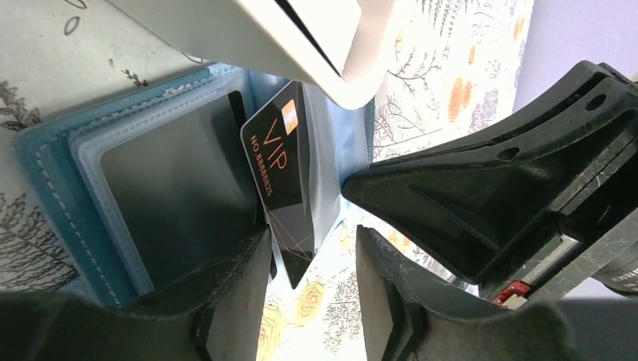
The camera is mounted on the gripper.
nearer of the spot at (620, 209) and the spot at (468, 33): The spot at (620, 209).
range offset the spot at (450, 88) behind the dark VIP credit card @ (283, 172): 20.3 centimeters.
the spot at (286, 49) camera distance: 6.3 centimeters.
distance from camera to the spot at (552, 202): 14.6 centimeters.
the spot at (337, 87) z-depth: 7.7 centimeters.
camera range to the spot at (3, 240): 8.5 centimeters.
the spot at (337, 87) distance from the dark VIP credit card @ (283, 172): 6.5 centimeters.
